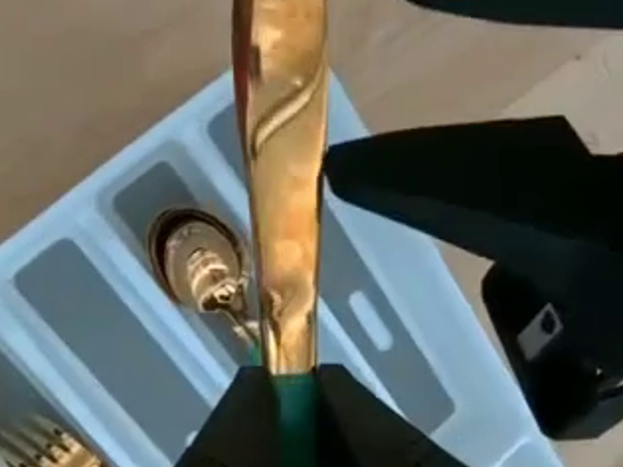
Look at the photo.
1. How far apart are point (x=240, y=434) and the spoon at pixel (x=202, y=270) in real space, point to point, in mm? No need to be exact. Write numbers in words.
Two hundred twenty-eight millimetres.
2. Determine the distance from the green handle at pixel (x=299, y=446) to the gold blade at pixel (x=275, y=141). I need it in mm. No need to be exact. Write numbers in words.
Forty-six millimetres.
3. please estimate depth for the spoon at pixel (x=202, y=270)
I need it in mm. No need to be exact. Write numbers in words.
Three hundred millimetres.
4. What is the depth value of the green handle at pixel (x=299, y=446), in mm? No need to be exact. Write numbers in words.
Eighty-five millimetres.
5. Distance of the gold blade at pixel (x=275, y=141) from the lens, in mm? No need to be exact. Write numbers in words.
One hundred one millimetres.
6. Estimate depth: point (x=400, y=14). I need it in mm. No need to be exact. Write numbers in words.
Three hundred sixty-three millimetres.
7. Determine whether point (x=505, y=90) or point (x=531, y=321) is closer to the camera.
Point (x=531, y=321).
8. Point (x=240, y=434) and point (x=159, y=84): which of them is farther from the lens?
Point (x=159, y=84).
